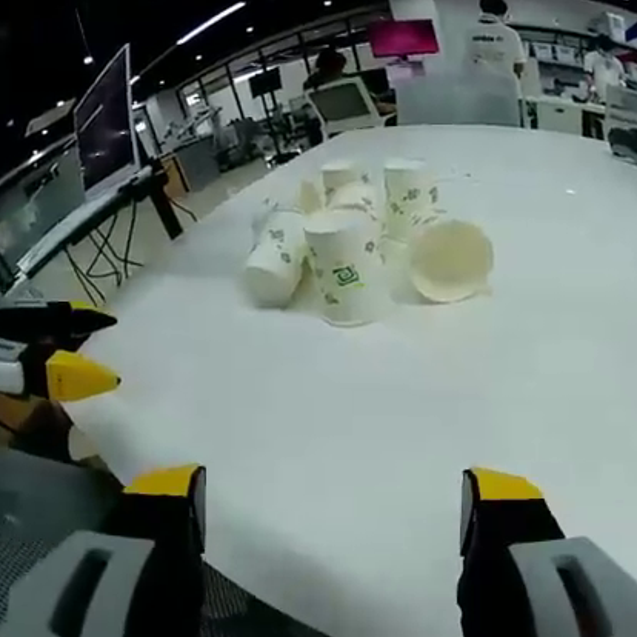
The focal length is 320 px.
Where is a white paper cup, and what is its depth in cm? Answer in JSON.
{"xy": [273, 273], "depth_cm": 28.2}
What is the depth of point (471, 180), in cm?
46.7
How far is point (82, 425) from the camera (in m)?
0.244
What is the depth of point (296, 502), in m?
0.164
